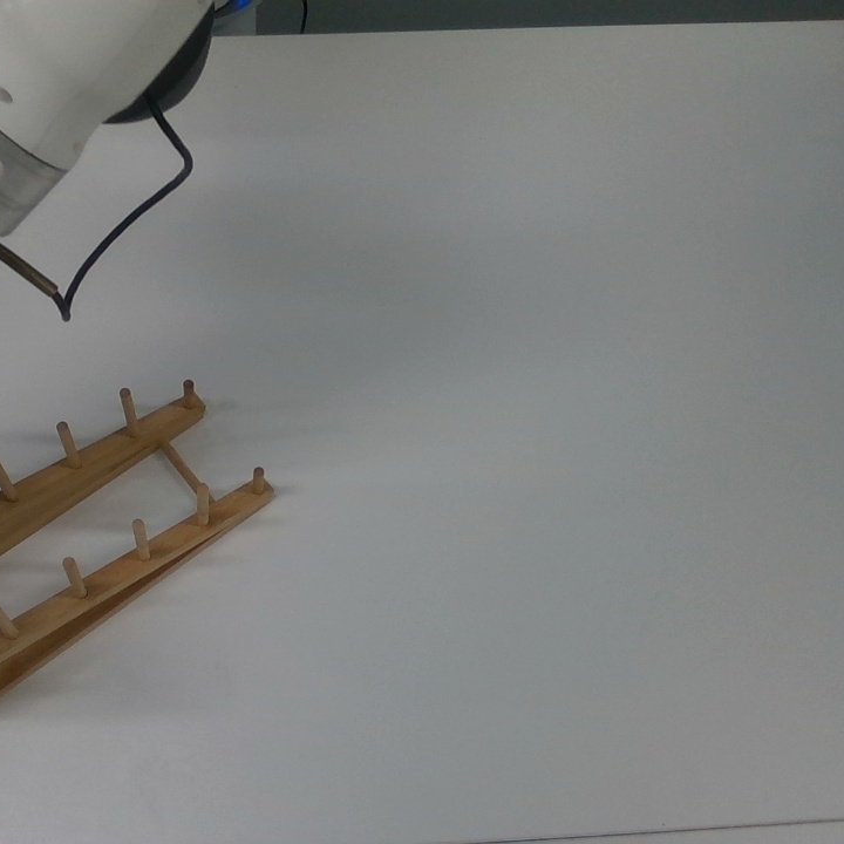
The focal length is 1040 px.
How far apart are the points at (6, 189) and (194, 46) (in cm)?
15.8
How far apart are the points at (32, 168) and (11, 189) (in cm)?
1.4
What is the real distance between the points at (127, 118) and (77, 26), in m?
0.159
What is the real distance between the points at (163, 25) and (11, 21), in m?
0.065
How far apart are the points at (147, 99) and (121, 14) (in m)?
0.136
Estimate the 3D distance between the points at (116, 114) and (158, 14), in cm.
15.2
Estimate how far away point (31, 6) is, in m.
0.443
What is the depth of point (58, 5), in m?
0.441
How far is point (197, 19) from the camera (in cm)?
47.5
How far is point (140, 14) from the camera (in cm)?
45.0
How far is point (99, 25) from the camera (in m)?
0.446
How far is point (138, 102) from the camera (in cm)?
58.3
